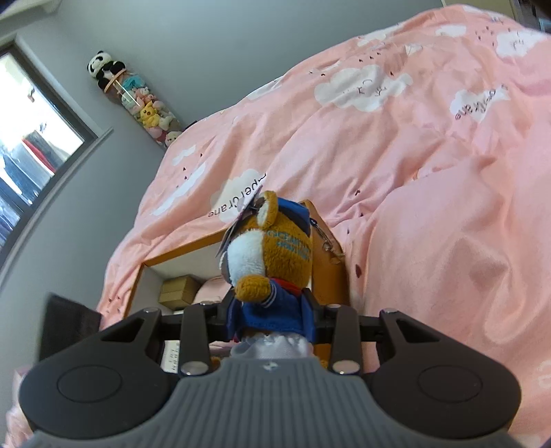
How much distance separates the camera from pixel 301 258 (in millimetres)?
129

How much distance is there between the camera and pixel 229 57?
1.499 m

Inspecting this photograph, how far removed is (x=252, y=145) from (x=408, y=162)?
300 mm

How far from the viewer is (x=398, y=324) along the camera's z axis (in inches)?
3.08

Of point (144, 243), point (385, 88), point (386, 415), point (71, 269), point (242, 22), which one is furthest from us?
point (242, 22)

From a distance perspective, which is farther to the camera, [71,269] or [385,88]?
[71,269]

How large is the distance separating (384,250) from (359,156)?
8.25 inches

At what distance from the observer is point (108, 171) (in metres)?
1.486

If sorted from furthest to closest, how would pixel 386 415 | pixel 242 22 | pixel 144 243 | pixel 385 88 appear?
pixel 242 22
pixel 144 243
pixel 385 88
pixel 386 415

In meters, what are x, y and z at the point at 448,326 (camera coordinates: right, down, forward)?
(0.117, 0.062, 0.131)

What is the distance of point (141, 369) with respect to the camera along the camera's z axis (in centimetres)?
5.2

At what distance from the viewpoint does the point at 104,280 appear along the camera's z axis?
1.303m

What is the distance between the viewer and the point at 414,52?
48.2 cm

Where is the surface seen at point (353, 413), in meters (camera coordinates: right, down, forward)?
(0.017, 0.036, 0.040)

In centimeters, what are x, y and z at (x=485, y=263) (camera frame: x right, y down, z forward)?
(13.6, 2.0, 11.9)

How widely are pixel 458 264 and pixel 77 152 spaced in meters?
2.005

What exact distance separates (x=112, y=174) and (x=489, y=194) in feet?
6.240

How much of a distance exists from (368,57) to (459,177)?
0.473 meters

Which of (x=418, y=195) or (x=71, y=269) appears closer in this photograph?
(x=418, y=195)

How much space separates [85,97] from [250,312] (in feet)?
7.120

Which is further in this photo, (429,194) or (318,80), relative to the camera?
(318,80)

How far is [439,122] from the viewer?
0.337 meters

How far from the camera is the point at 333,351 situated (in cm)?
6.5
